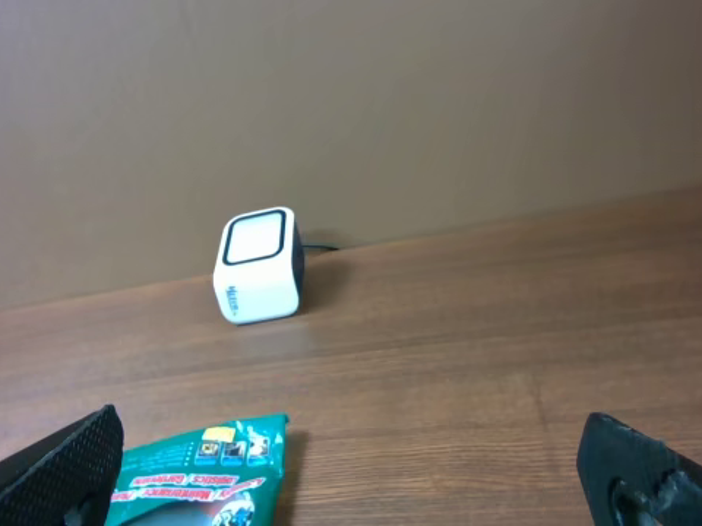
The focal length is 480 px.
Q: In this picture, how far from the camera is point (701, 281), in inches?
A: It's about 16.0 inches away.
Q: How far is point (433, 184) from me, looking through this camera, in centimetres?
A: It's roughly 58.8 centimetres from the lens.
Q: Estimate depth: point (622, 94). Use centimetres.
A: The camera is 51.6 centimetres from point (622, 94).
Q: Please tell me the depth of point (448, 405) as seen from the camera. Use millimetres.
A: Its depth is about 349 millimetres.
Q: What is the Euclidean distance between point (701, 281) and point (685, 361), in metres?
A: Around 0.113 metres.
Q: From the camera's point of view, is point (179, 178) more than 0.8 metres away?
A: no
